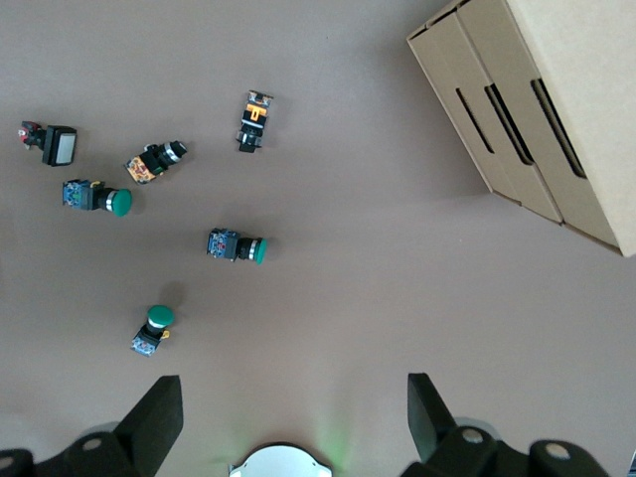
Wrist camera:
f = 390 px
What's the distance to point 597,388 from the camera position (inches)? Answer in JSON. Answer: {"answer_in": 26.5}
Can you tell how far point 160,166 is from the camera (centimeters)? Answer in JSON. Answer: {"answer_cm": 49.9}
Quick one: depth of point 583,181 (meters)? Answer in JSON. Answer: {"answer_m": 0.302}
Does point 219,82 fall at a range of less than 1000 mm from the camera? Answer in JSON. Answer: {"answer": true}
